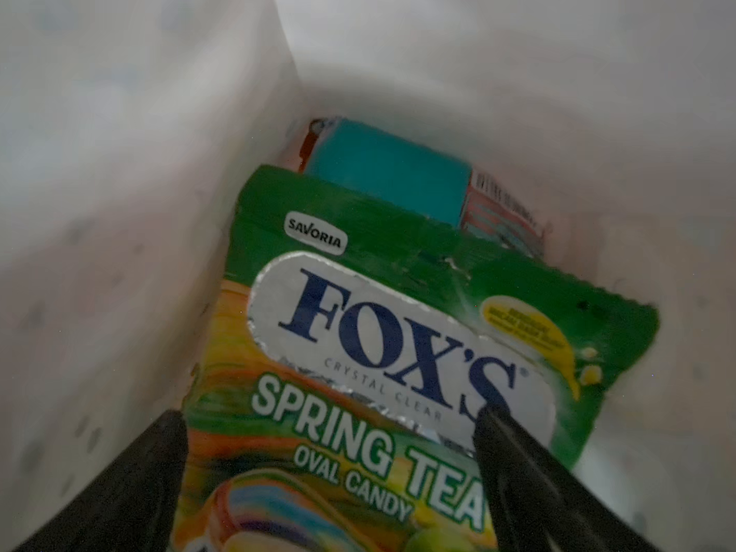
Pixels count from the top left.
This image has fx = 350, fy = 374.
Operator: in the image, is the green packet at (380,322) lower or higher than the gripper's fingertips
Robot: higher
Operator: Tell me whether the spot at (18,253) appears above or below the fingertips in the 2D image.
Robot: above
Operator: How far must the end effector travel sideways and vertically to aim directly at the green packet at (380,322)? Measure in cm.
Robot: 1.8 right and 0.9 up
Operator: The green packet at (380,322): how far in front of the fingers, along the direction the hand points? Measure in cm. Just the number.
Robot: 2.7
